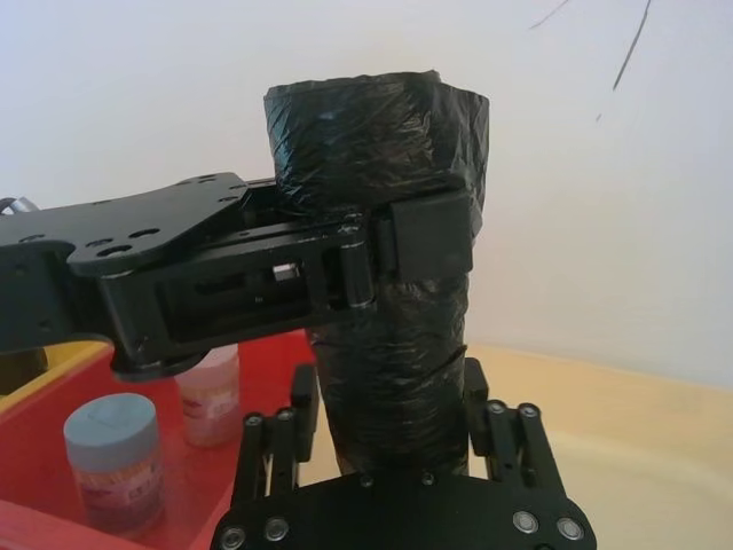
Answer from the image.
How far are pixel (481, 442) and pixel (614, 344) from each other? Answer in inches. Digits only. 14.7
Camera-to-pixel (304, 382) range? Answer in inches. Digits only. 6.2
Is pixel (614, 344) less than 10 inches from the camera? no
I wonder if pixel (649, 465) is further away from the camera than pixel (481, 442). yes
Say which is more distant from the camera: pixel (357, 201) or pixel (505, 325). pixel (505, 325)
